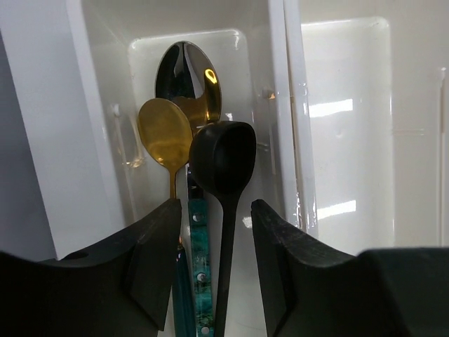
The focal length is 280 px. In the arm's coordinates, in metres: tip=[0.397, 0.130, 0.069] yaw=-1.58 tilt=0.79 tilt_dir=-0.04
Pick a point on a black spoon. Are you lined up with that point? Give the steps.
Black spoon: at (223, 158)
Where the gripper would land, going straight down: (216, 198)
Offset right in the picture ≈ 0.004 m
Offset up in the picture ≈ 0.023 m
Picture right, in the arm's axes = (cos(yaw), sin(yaw)) = (cos(-1.58), sin(-1.58)) = (-0.009, -1.000)
Picture up, in the arm's axes = (-sin(yaw), cos(yaw)) = (1.000, -0.009)
Move = offset right × picture right + offset up × picture up = 0.004 × (-0.009, -1.000) + 0.023 × (1.000, -0.009) = (0.023, -0.004) m
New position = tip + move = (0.397, 0.130) + (0.023, -0.004) = (0.420, 0.126) m
Length of the move = √(0.023² + (-0.004)²) = 0.023 m
Lined up (within 0.02 m)? 0.023 ≥ 0.02, so no
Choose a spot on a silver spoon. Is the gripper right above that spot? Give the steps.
Silver spoon: at (186, 74)
Where the gripper would land, going straight down: (216, 198)
Offset right in the picture ≈ -0.017 m
Offset up in the picture ≈ 0.072 m
Picture right, in the arm's axes = (cos(yaw), sin(yaw)) = (cos(-1.58), sin(-1.58)) = (-0.009, -1.000)
Picture up, in the arm's axes = (-sin(yaw), cos(yaw)) = (1.000, -0.009)
Move = offset right × picture right + offset up × picture up = -0.017 × (-0.009, -1.000) + 0.072 × (1.000, -0.009) = (0.072, 0.016) m
New position = tip + move = (0.397, 0.130) + (0.072, 0.016) = (0.469, 0.146) m
Length of the move = √(0.072² + 0.016²) = 0.074 m
Lined up (within 0.02 m)? 0.074 ≥ 0.02, so no
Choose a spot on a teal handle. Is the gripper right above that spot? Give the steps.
Teal handle: at (200, 260)
Where the gripper would land, going straight down: (216, 198)
Offset right in the picture ≈ -0.013 m
Offset up in the picture ≈ -0.049 m
Picture right, in the arm's axes = (cos(yaw), sin(yaw)) = (cos(-1.58), sin(-1.58)) = (-0.009, -1.000)
Picture up, in the arm's axes = (-sin(yaw), cos(yaw)) = (1.000, -0.009)
Move = offset right × picture right + offset up × picture up = -0.013 × (-0.009, -1.000) + (-0.049) × (1.000, -0.009) = (-0.049, 0.013) m
New position = tip + move = (0.397, 0.130) + (-0.049, 0.013) = (0.348, 0.143) m
Length of the move = √((-0.049)² + 0.013²) = 0.051 m
Lined up (within 0.02 m)? 0.051 ≥ 0.02, so no
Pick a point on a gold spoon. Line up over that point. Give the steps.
Gold spoon: at (165, 133)
Where the gripper would land, going straight down: (216, 198)
Offset right in the picture ≈ -0.031 m
Offset up in the picture ≈ 0.039 m
Picture right, in the arm's axes = (cos(yaw), sin(yaw)) = (cos(-1.58), sin(-1.58)) = (-0.009, -1.000)
Picture up, in the arm's axes = (-sin(yaw), cos(yaw)) = (1.000, -0.009)
Move = offset right × picture right + offset up × picture up = -0.031 × (-0.009, -1.000) + 0.039 × (1.000, -0.009) = (0.039, 0.031) m
New position = tip + move = (0.397, 0.130) + (0.039, 0.031) = (0.436, 0.161) m
Length of the move = √(0.039² + 0.031²) = 0.050 m
Lined up to begin with (within 0.02 m)? 0.050 ≥ 0.02, so no
